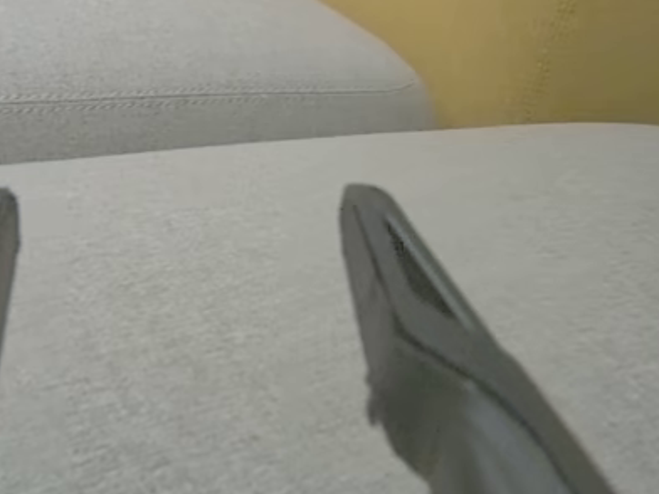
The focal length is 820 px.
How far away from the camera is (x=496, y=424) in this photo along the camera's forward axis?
0.077 m

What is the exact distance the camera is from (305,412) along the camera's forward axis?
21.5 centimetres

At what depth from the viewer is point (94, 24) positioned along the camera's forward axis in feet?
1.697

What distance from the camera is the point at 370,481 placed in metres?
0.202

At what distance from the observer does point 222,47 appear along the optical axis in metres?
0.560

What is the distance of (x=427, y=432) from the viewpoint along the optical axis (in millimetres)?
86

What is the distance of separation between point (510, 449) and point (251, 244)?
8.45 inches

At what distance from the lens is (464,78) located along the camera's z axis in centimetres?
71.1

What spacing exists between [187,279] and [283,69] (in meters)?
0.347

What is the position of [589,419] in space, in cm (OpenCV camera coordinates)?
(6.8, 4.5, 24.4)

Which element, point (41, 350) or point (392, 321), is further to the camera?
point (41, 350)

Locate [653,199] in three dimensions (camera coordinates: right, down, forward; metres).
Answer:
(0.151, -0.025, 0.426)

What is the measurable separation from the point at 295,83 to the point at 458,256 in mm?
295

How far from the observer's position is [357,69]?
62.1 cm

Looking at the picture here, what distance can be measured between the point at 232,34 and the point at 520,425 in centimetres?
53.5

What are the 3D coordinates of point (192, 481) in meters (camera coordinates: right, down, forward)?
(-0.031, 0.051, 0.186)

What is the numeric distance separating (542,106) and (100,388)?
0.564 m

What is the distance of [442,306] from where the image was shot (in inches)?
3.52

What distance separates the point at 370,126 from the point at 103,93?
0.701 ft
